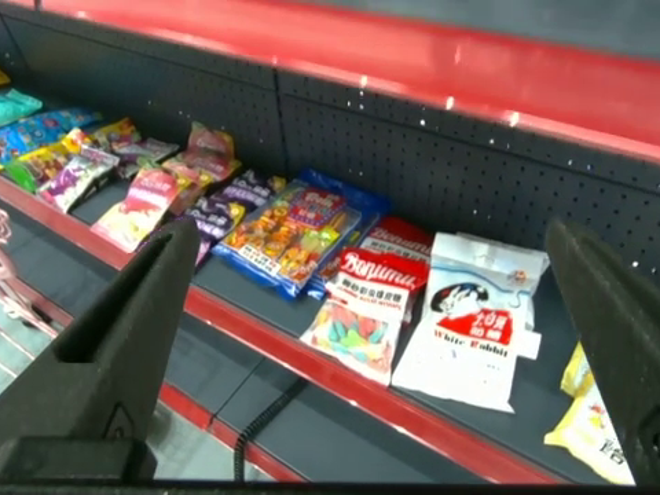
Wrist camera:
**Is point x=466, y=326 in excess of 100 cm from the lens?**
Nope.

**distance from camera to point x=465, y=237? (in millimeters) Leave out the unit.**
635

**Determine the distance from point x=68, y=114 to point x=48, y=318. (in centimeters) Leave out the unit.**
50.1

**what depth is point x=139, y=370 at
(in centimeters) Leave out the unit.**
9.0

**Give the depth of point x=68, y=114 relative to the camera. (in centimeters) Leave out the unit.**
101.6

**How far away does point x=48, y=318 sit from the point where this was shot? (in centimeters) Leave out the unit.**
112.7

